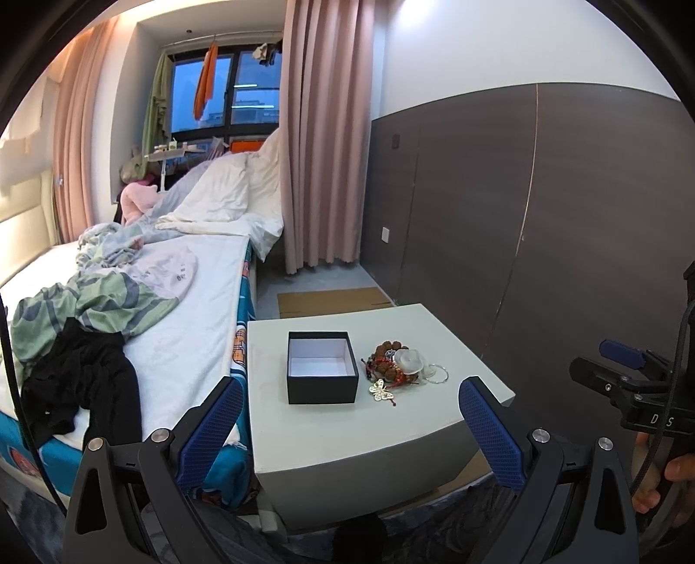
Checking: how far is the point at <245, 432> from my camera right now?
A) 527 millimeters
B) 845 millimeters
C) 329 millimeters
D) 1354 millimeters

C)

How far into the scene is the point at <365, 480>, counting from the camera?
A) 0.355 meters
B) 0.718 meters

A)

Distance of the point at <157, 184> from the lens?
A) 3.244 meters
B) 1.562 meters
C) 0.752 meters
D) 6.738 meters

B)

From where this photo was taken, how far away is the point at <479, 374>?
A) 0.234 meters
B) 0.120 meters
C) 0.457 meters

C)

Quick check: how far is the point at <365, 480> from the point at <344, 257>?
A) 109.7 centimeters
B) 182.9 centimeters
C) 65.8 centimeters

B)

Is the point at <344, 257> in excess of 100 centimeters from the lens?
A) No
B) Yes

B)

